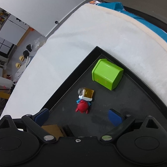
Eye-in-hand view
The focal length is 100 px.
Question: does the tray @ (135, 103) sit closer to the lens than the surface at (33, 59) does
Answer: Yes.

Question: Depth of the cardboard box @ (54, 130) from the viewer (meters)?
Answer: ~0.193 m.

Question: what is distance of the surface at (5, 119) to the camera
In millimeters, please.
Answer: ~65 mm.

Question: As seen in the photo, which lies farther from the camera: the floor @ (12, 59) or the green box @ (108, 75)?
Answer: The floor.

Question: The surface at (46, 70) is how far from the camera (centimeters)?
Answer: ~33.8 cm.

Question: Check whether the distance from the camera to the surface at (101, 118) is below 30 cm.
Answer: Yes.

